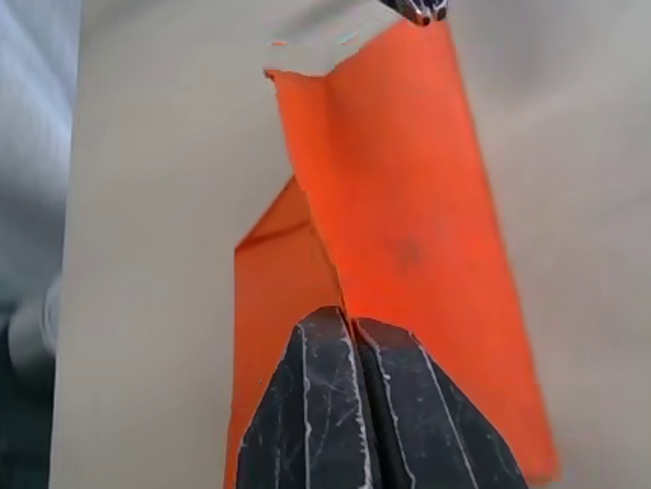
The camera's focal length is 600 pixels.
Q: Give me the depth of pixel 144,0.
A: 0.268m
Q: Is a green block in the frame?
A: nope
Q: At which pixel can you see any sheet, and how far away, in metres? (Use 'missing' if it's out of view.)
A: 411,232, 0.134m
